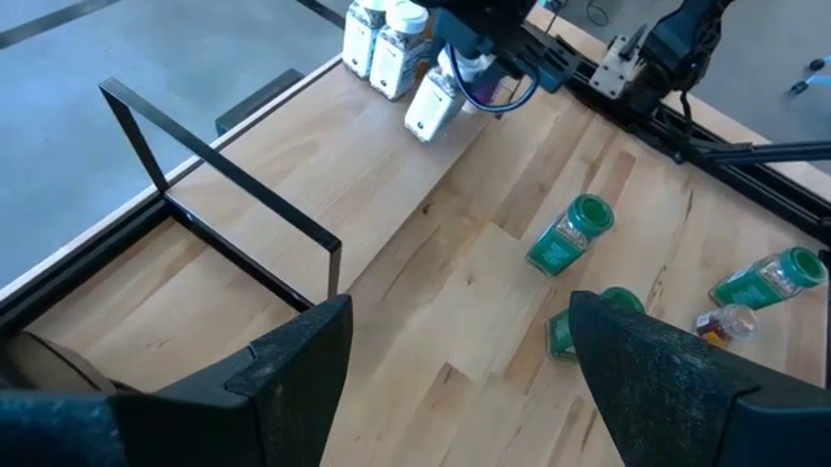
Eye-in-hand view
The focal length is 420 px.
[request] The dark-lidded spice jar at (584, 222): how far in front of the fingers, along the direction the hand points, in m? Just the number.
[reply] 0.300
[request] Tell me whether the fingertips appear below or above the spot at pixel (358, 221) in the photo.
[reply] below
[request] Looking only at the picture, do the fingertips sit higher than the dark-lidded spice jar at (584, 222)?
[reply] no
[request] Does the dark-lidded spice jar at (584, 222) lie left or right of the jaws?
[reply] right
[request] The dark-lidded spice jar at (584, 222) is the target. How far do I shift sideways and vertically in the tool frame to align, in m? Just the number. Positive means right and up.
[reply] 0.154, -0.073
